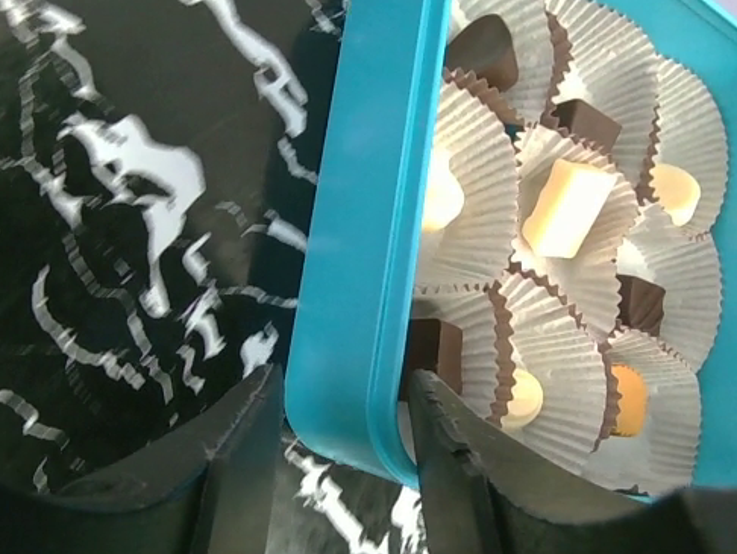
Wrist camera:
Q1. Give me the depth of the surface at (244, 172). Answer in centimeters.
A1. It's roughly 18.7 cm from the lens.

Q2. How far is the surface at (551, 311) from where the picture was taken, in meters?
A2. That's 0.215 m.

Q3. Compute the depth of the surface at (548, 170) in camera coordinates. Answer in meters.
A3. Its depth is about 0.223 m.

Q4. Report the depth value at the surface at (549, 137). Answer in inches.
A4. The depth is 8.7 in.

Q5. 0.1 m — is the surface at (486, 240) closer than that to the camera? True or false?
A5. false

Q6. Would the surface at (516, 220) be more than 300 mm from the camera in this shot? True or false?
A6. false

